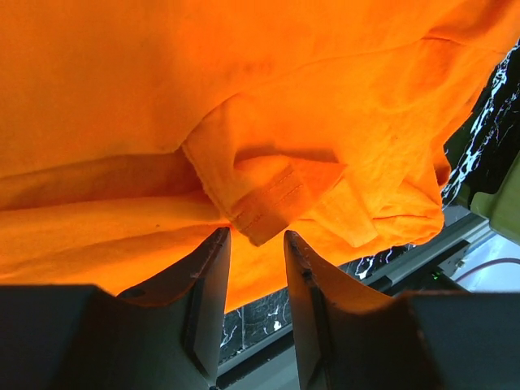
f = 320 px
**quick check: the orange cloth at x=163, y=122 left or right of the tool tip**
Left.

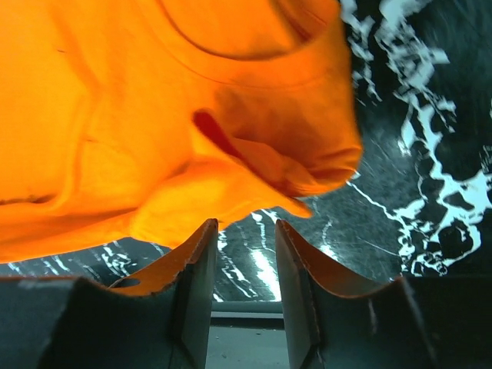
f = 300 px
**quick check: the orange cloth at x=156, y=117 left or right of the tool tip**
Left.

